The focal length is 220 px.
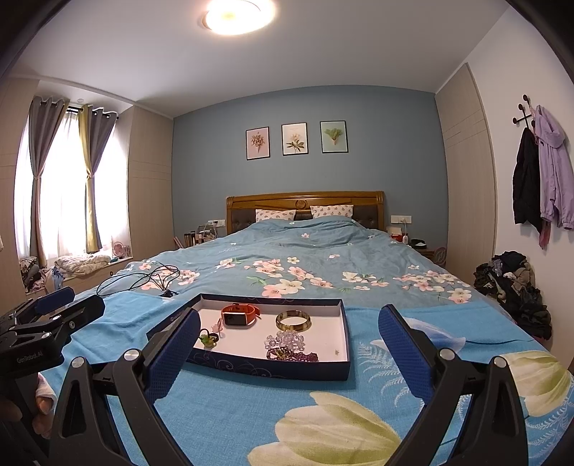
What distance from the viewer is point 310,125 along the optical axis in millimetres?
2263

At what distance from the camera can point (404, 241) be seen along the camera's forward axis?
2.104 meters

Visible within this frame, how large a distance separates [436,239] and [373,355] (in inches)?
99.99

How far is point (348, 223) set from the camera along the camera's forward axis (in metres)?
2.013

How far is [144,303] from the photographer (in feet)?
1.453

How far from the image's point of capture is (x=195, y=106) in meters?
2.386

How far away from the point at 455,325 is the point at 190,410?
0.430 m

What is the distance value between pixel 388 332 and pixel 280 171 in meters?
2.527

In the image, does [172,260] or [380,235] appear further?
[380,235]

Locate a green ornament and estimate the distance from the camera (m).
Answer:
[208, 338], 0.315 m

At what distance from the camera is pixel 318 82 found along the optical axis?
2046mm

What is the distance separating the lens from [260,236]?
6.218 ft

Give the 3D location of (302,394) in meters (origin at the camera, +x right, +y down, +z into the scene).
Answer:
(0.016, 0.168, 0.212)

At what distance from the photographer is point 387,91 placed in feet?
6.453

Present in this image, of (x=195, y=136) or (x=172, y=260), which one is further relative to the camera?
(x=195, y=136)

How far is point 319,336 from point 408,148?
8.317 feet

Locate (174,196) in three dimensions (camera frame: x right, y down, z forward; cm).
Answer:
(-161.5, -74.2, 279.1)

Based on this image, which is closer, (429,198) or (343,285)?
(343,285)
